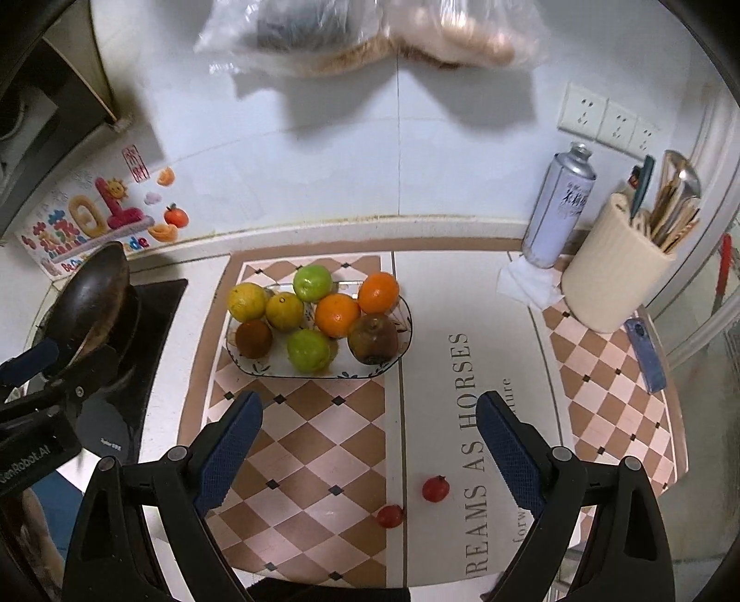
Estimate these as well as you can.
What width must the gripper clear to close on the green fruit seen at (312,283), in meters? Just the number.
0.055
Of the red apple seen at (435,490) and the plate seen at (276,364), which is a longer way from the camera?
plate
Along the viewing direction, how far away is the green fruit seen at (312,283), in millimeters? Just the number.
392
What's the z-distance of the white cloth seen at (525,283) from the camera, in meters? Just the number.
0.441
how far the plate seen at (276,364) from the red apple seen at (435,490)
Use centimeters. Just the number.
27.2
